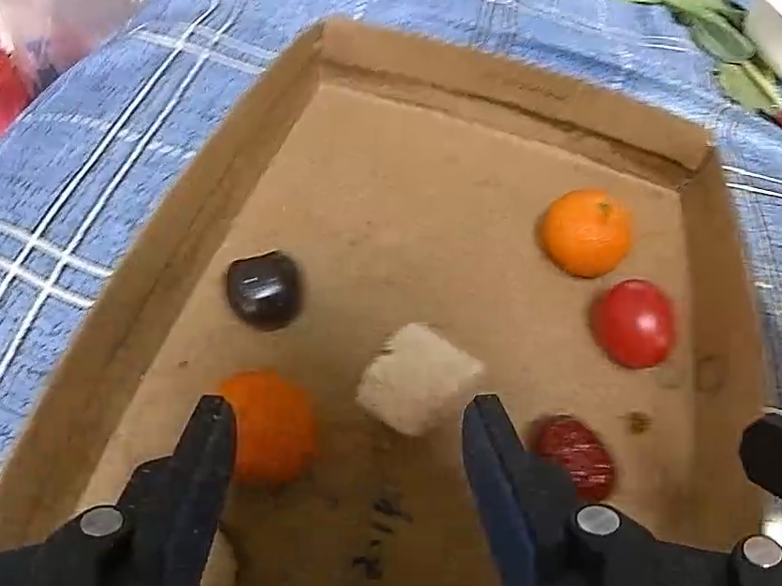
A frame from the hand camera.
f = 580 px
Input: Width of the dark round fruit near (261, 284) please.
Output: approximately 0.024 metres
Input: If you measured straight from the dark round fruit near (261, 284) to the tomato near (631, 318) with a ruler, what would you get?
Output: approximately 0.126 metres
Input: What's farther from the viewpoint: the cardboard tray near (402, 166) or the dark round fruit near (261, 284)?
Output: the cardboard tray
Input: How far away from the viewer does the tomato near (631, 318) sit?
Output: approximately 0.181 metres
